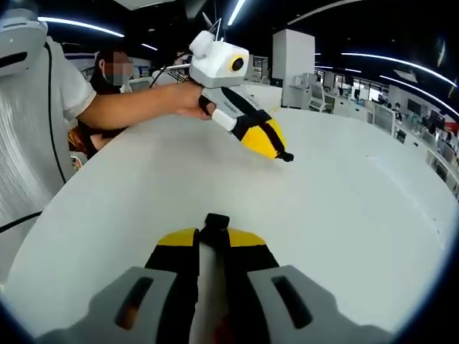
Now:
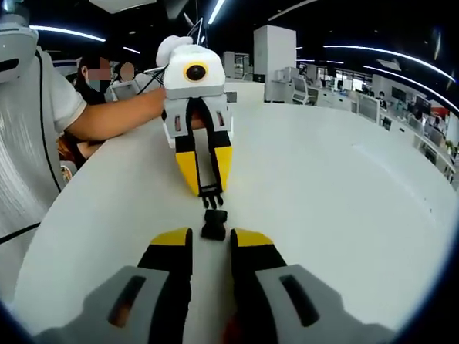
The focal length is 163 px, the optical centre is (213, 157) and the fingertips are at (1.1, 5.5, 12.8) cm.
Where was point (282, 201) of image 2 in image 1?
[292, 209]
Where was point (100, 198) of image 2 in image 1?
[109, 191]
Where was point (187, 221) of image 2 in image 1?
[194, 222]
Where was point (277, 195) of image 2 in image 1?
[288, 202]
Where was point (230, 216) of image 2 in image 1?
[236, 221]
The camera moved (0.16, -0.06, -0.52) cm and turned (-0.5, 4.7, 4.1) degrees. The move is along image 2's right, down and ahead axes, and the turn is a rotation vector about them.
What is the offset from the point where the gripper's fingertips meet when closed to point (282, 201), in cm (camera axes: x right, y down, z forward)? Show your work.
Match in image 1: (292, 209)
Lens distortion: too large to triangulate
Depth by eye ~ 16.5 cm
Right of the camera ~ 7.7 cm
Down from the camera ~ 4.9 cm
Offset = (right, down, depth) - fingertips = (7.7, 4.9, 16.5) - (1.1, 5.5, 12.8) = (6.6, -0.6, 3.7) cm
If I closed now, would that point be between the fingertips? no
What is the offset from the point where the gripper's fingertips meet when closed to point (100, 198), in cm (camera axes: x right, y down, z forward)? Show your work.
Match in image 1: (109, 191)
Lens distortion: too large to triangulate
Depth by eye ~ 16.9 cm
Right of the camera ~ -14.6 cm
Down from the camera ~ 5.3 cm
Offset = (right, down, depth) - fingertips = (-14.6, 5.3, 16.9) - (1.1, 5.5, 12.8) = (-15.7, -0.2, 4.1) cm
If I closed now, would that point be between the fingertips? no
